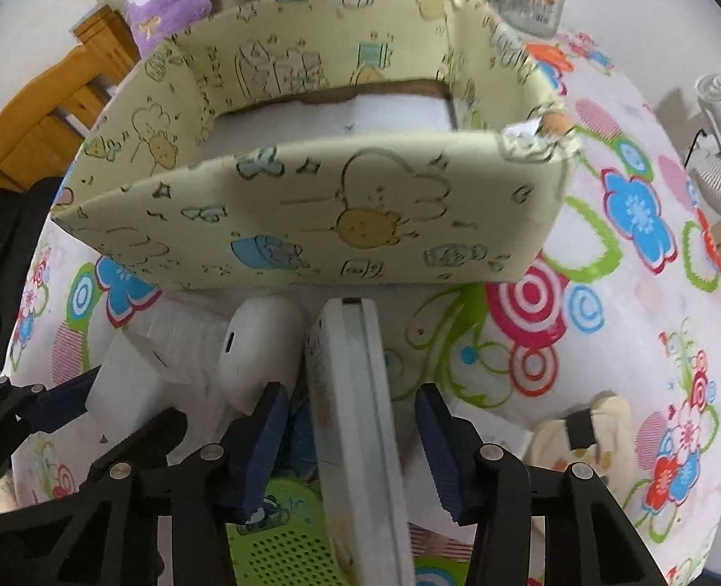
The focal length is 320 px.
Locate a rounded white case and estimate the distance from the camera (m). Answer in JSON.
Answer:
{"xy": [260, 349], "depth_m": 0.119}

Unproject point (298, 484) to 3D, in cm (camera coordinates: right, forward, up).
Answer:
(-2.9, 12.9, -9.0)

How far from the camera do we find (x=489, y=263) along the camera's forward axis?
121mm

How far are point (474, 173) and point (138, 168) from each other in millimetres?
162

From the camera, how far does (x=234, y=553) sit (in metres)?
0.116

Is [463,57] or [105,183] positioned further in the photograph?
[463,57]

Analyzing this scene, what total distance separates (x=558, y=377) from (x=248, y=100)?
0.265 metres

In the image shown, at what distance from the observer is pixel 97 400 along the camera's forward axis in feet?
0.339

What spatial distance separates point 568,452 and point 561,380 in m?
0.038

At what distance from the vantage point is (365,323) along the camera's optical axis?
0.385ft

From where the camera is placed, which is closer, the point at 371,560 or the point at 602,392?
the point at 371,560

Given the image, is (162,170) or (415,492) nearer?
(415,492)

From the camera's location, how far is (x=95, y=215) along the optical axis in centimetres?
8.3

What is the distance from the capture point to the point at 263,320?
0.125 m

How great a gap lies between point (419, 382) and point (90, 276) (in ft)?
0.854

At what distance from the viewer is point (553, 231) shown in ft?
0.534

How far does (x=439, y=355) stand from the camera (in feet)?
0.487

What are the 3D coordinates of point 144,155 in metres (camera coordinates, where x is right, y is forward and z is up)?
(-0.118, 0.134, 0.078)
